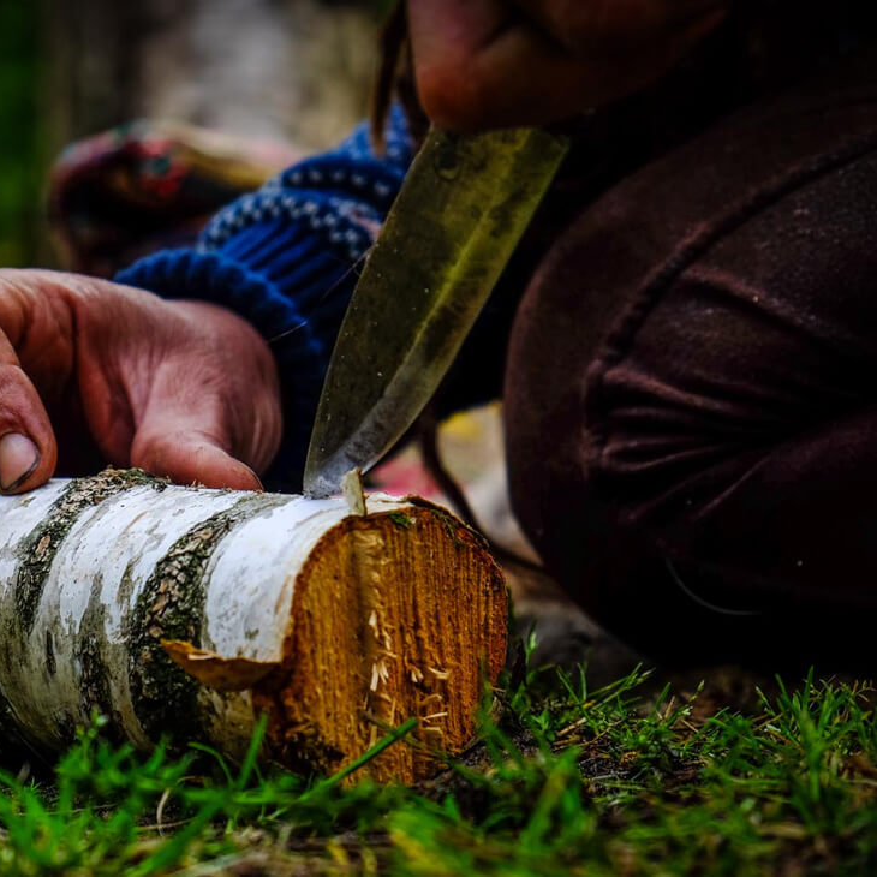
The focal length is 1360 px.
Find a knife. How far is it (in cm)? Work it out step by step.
Pixel: (423, 288)
Opposite edges: (311, 494), (513, 130)
Size in pixels = √((513 - 311)² + (494 - 130)²) = 416 px
True size ≈ 10.5 cm
Depth = focal length · true size / size in pixels = 1360 · 10.5 / 416 = 34.3 cm
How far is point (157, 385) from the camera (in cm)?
39.8
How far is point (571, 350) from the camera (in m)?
0.402
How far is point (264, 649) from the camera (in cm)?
28.2
